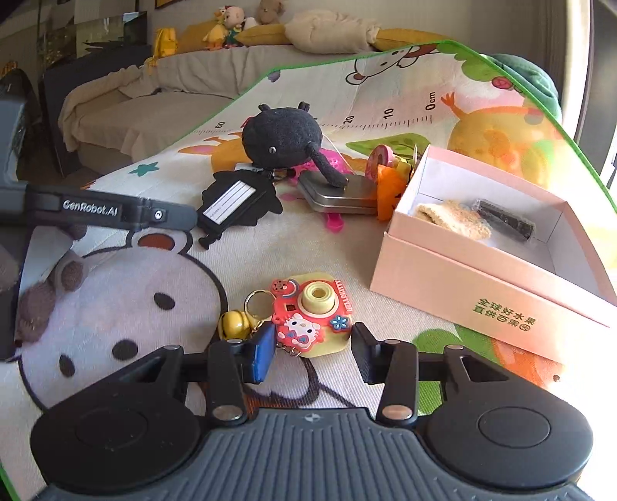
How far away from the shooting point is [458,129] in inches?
16.25

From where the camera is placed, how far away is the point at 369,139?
51.9 centimetres

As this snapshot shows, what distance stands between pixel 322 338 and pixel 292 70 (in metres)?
0.88

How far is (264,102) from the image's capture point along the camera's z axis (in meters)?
0.75

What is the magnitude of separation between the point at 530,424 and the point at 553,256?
31.6cm

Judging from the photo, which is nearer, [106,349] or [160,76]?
[106,349]

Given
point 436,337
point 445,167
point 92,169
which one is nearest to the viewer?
point 436,337

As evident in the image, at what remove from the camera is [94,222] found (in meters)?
0.12

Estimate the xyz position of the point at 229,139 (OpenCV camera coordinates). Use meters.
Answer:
(-0.134, -0.195, 0.425)

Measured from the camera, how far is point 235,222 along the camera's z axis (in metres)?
0.25

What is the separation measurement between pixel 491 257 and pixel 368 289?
9.2 cm

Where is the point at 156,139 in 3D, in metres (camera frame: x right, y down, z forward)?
(-0.563, -0.433, 0.868)

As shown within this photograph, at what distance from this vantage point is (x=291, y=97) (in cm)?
72.1

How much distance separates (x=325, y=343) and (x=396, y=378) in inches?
2.40

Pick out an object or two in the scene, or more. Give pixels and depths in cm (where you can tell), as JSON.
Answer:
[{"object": "sofa", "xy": [154, 116], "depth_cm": 97.5}, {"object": "beige cloth", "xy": [453, 218], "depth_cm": 26.2}, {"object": "pink toy", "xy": [334, 162]}, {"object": "pink open box", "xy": [482, 270], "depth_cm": 15.4}, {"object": "gold bell", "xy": [233, 324]}, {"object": "red toy-camera keychain", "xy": [311, 316], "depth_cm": 13.3}]

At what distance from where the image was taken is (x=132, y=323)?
165 millimetres

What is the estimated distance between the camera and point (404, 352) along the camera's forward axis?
3.39 inches

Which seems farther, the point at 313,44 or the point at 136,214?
the point at 313,44
